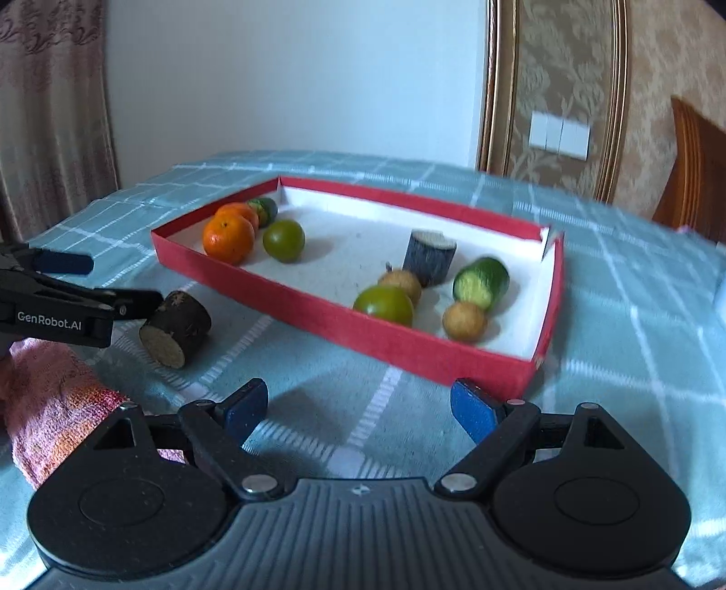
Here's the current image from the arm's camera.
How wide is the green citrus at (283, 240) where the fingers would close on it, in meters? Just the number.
0.034

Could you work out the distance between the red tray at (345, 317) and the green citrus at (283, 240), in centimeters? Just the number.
11.3

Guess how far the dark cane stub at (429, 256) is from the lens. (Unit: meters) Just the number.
0.233

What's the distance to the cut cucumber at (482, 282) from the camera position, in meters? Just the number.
0.205

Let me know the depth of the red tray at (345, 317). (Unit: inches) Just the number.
6.8

